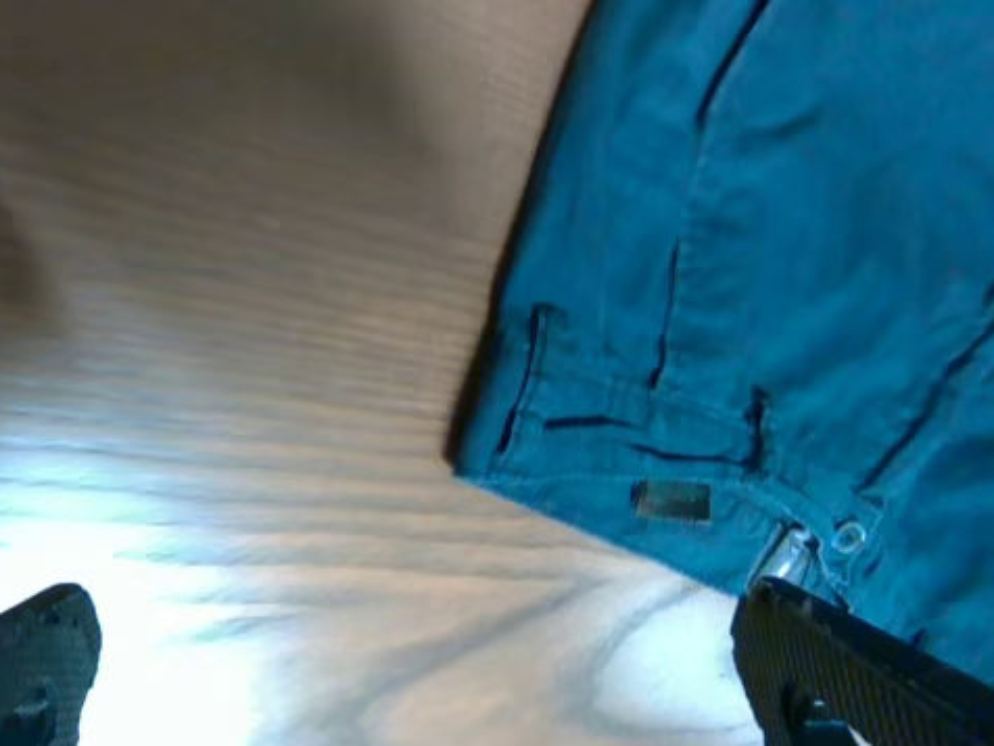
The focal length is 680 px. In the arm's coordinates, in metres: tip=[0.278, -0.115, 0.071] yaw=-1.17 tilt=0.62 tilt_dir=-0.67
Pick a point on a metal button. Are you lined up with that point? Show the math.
Metal button: at (790, 554)
Where the gripper would land if it went straight down: (234, 468)
Gap right in the image ≈ 0.225 m
Gap up in the image ≈ -0.069 m
Image right, in the arm's axes = (cos(yaw), sin(yaw)) = (cos(-1.17), sin(-1.17)) = (0.390, -0.921)
Image up, in the arm's axes = (-sin(yaw), cos(yaw)) = (0.921, 0.390)
Move = gap right × image right + gap up × image up = 0.225 × (0.390, -0.921) + (-0.069) × (0.921, 0.390) = (0.024, -0.234) m
Goal = tip + move = (0.278, -0.115) + (0.024, -0.234) = (0.302, -0.349) m
Length of the move = √(0.024² + (-0.234)²) = 0.235 m
Lined up (within 0.02 m)? 0.235 ≥ 0.02, so no
